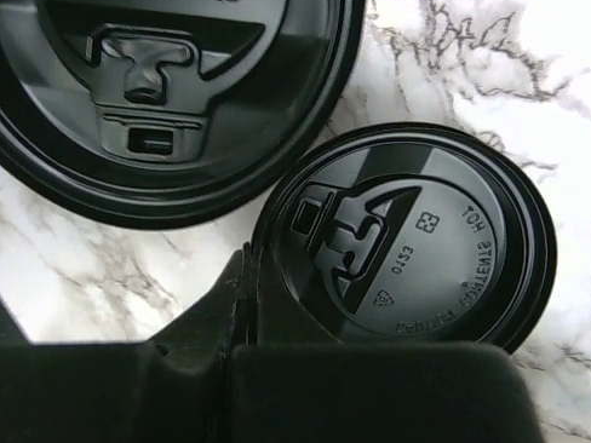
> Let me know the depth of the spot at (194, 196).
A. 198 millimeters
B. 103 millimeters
B
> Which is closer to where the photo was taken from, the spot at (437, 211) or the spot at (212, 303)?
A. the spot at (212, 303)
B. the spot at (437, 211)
A
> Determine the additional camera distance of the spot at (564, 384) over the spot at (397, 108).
29 millimeters
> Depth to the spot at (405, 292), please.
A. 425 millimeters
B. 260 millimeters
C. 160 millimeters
C
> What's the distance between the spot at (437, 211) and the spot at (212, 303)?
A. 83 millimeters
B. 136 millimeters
A
